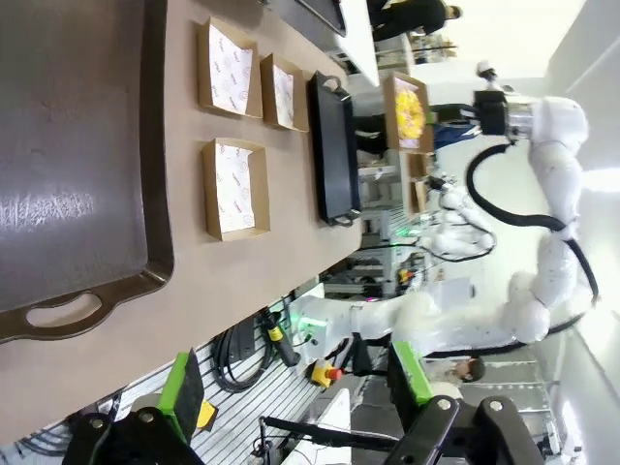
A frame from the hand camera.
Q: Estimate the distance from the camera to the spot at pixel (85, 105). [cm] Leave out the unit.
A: 29.6
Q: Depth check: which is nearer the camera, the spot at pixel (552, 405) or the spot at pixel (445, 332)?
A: spot at pixel (445, 332)
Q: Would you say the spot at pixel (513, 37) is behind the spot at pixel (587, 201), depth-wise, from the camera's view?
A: yes
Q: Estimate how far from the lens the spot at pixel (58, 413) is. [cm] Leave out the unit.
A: 25.6
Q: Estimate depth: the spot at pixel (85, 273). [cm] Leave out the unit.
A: 30.5
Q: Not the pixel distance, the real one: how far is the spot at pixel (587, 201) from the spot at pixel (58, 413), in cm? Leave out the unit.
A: 386.9
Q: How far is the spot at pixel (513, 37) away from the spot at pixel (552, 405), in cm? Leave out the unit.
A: 438.6
